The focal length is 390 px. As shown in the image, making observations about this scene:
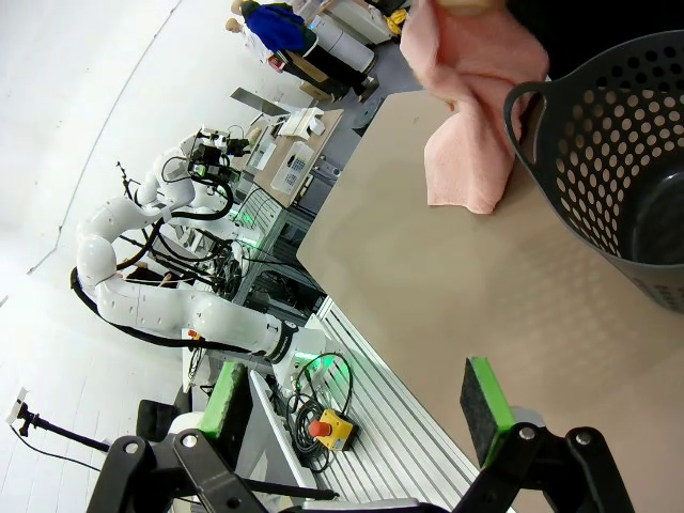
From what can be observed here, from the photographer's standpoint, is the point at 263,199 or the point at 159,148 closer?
the point at 263,199

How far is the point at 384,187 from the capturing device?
3.049ft

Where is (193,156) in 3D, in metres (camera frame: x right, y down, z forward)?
(-0.412, -0.292, 0.983)

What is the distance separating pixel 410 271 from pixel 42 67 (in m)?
4.645

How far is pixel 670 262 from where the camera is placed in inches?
12.89

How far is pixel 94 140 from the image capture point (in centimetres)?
351.9

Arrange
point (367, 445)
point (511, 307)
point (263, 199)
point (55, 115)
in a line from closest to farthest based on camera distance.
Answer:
point (511, 307)
point (367, 445)
point (263, 199)
point (55, 115)

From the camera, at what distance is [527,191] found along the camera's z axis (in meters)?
0.562

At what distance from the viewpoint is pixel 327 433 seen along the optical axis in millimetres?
825

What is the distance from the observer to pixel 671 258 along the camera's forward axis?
327mm

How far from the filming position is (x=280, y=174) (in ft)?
6.286

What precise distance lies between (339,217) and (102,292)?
654 mm

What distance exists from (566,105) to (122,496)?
1.380 ft

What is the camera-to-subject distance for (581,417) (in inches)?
14.08

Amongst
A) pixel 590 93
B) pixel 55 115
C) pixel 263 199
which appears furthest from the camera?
pixel 55 115

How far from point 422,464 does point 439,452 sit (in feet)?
0.156

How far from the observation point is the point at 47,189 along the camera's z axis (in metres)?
3.465

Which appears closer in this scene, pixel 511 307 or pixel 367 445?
pixel 511 307

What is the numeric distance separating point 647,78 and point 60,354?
4188 millimetres

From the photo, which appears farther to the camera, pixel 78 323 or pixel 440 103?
pixel 78 323

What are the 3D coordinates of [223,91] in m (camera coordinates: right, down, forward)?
(-1.333, -1.909, 3.874)

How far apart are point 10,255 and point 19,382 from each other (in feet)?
5.464

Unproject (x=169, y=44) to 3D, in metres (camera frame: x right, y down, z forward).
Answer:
(-1.896, -2.378, 3.433)
